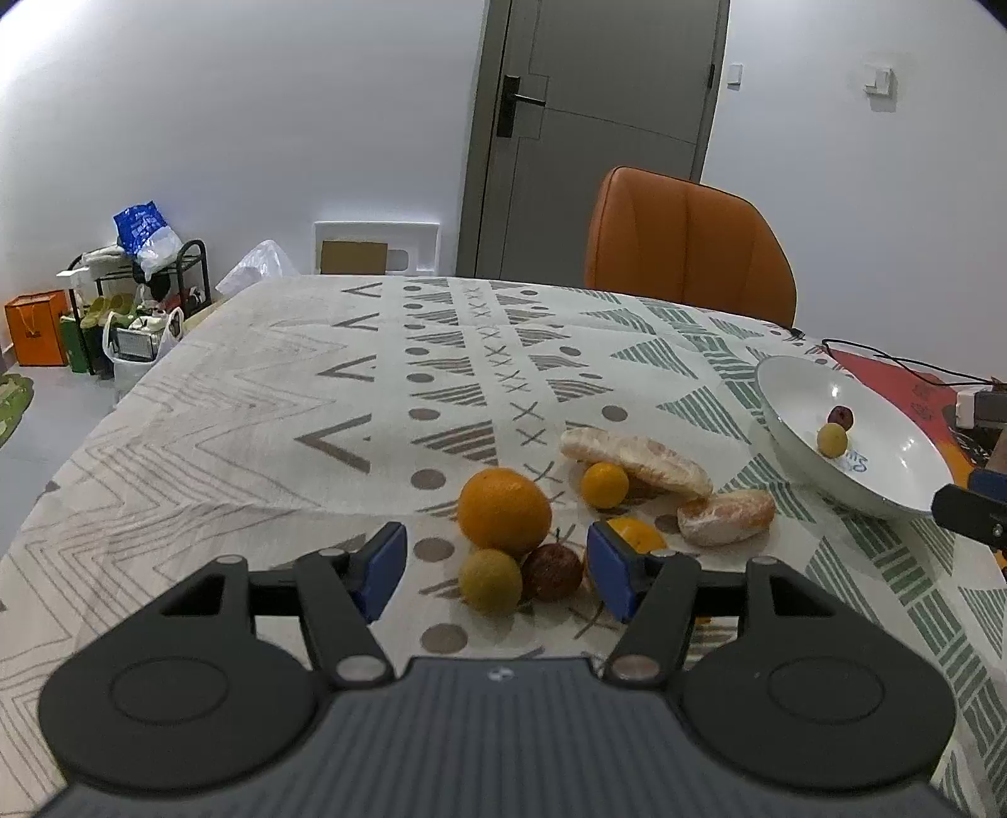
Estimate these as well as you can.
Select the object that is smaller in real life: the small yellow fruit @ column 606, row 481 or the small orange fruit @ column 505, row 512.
small yellow fruit
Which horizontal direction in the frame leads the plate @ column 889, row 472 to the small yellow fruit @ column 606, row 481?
left
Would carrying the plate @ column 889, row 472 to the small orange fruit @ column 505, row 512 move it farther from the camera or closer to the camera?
closer
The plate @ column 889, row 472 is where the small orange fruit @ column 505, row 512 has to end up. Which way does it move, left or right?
right
